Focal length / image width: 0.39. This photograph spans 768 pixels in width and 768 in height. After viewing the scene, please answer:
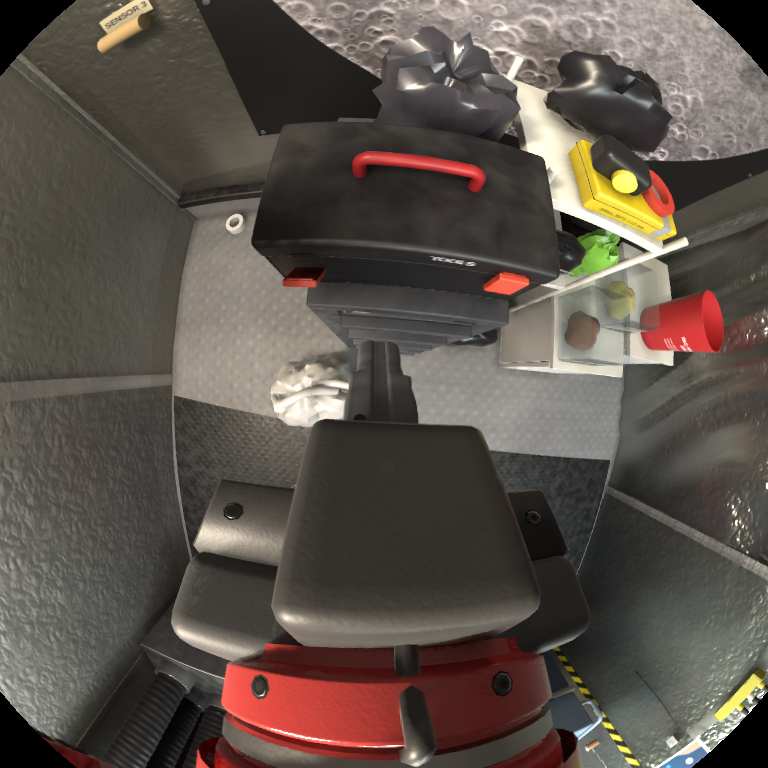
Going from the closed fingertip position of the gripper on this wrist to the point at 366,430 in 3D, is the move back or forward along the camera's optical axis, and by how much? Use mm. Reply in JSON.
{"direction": "back", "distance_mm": 119}

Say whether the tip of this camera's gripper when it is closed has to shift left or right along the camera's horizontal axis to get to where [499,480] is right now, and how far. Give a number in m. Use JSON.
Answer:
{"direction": "right", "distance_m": 0.021}

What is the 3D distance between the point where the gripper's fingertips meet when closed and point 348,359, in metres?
1.038

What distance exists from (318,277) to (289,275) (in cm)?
3.2

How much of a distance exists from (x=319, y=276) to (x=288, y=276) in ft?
0.106

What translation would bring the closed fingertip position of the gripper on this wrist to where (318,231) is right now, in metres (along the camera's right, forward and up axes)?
(-0.059, 0.082, 0.127)

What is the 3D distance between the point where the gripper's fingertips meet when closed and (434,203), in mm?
191

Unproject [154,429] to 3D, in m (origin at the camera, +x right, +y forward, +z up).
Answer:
(-1.014, 1.026, -0.201)

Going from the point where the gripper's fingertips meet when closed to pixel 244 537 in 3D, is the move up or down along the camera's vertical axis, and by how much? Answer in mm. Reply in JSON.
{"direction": "down", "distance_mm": 47}

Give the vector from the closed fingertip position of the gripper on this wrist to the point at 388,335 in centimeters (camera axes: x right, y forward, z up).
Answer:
(1.2, 41.2, 7.9)

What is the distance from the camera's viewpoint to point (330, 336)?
1.185 m

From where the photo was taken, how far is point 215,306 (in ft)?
3.782

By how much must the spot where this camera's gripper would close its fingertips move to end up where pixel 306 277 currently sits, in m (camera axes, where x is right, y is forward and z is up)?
(-0.074, 0.107, 0.089)

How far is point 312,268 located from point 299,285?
43mm

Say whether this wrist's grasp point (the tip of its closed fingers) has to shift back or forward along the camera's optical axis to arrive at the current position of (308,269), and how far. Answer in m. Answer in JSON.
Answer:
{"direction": "forward", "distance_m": 0.135}

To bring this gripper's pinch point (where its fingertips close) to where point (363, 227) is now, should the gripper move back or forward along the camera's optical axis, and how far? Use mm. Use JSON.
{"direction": "forward", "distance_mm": 84}

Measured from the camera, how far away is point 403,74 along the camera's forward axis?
7.95 inches

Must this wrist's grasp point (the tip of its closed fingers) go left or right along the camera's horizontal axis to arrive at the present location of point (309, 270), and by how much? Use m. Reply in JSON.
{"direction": "left", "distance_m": 0.078}

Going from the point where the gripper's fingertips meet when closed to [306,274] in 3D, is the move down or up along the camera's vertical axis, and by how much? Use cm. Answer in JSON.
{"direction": "up", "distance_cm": 9.7}

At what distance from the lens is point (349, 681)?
0.022 metres
